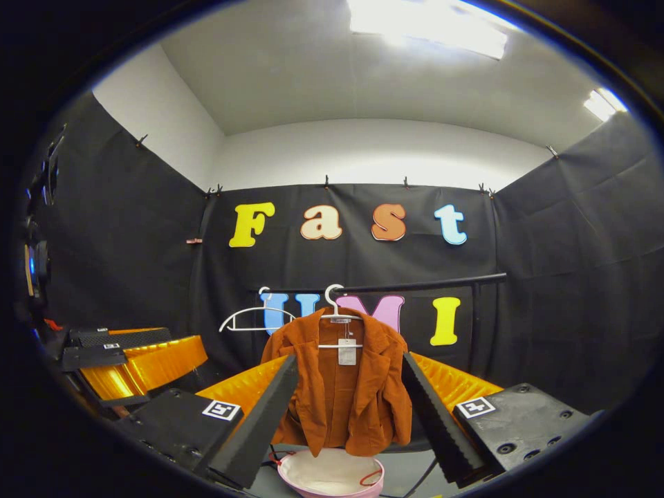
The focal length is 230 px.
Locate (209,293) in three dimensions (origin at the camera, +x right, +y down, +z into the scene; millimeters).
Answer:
(-736, 293, 1148)

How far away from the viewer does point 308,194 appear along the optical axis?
132.6 centimetres

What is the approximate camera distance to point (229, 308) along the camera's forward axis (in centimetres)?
111.3

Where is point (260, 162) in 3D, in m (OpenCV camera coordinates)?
(-0.728, -0.984, 1.981)

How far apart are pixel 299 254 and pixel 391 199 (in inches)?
25.61

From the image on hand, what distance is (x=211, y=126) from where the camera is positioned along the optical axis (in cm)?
195.5

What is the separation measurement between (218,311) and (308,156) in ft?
5.497

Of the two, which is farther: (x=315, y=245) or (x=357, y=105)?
(x=357, y=105)

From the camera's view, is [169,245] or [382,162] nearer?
[169,245]

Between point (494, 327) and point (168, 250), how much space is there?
75.04 inches

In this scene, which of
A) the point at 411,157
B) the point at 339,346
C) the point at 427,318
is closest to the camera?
the point at 339,346

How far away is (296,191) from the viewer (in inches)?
52.76

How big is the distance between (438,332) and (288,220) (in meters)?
1.080

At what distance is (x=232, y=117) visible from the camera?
196.8 centimetres

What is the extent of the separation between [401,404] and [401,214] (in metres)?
1.083

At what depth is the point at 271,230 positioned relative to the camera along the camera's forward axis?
4.107 ft

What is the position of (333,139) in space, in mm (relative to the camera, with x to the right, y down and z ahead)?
(-8, -1261, 1990)

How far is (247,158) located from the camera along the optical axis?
202.2 cm

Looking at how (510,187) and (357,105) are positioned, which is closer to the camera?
(510,187)

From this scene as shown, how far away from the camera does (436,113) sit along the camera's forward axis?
1832 millimetres

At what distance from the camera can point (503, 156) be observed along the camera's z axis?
1730 mm

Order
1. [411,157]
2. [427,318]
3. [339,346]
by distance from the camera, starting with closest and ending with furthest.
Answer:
[339,346]
[427,318]
[411,157]

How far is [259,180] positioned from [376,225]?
4.217 ft
